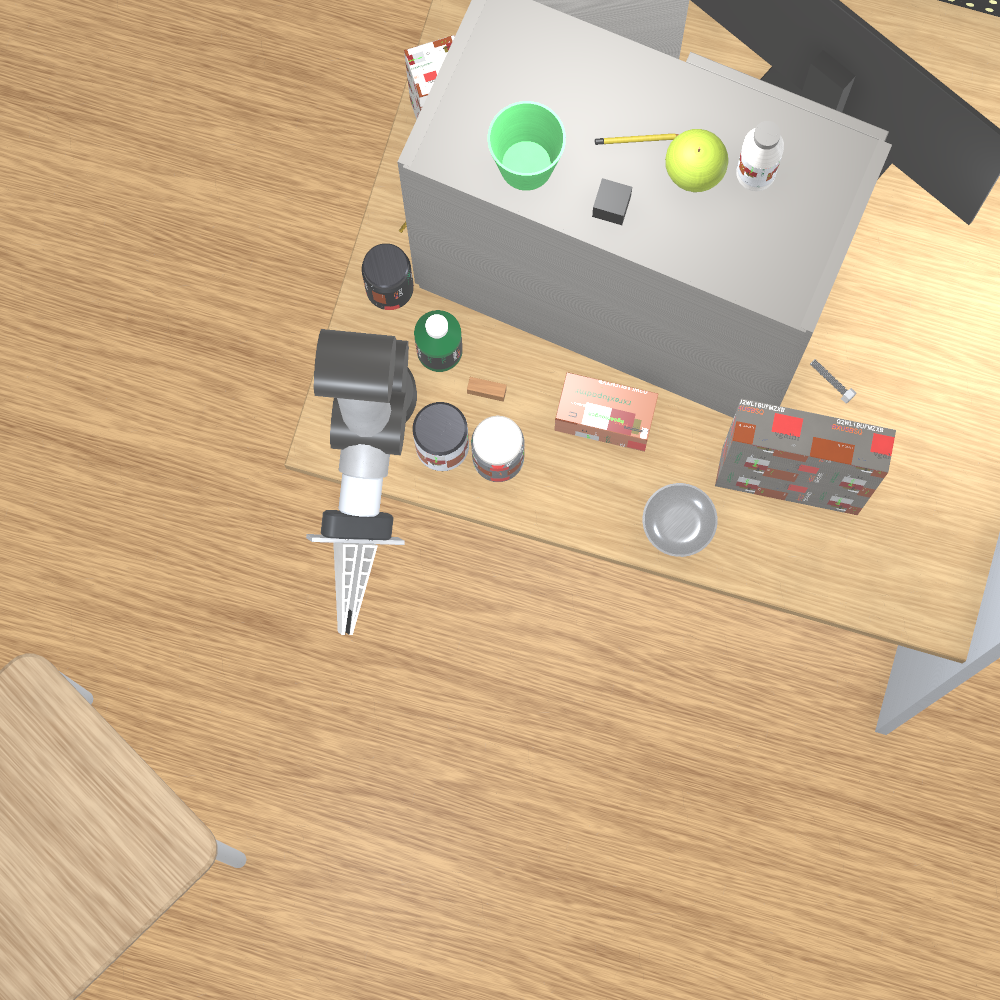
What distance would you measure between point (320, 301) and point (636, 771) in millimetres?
989

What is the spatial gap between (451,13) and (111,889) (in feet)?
4.54

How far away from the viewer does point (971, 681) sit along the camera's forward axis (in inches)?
165.64

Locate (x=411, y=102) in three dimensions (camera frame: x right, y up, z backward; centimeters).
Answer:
(-12.5, 56.3, -350.0)

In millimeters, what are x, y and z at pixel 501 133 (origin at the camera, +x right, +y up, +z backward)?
(2, 430, -2905)

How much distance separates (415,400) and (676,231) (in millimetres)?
600

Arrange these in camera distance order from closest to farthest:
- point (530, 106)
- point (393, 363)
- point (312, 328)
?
point (530, 106) → point (393, 363) → point (312, 328)

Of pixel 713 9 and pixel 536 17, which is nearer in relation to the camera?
pixel 536 17

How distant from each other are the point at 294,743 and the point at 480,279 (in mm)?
1194

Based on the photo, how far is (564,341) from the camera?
3.41 m

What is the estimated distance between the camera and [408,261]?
3.37 m

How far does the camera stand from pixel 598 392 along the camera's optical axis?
335.5cm

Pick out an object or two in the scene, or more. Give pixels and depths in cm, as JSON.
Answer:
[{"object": "bottle", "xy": [438, 340], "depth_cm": 333.3}, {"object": "jar", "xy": [497, 449], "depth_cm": 329.9}]

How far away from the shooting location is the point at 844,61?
3.22 m

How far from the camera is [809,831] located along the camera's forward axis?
4.16 meters

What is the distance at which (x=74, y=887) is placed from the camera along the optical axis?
3.69m

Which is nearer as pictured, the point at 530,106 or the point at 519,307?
the point at 530,106

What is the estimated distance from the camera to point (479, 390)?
11.179 feet
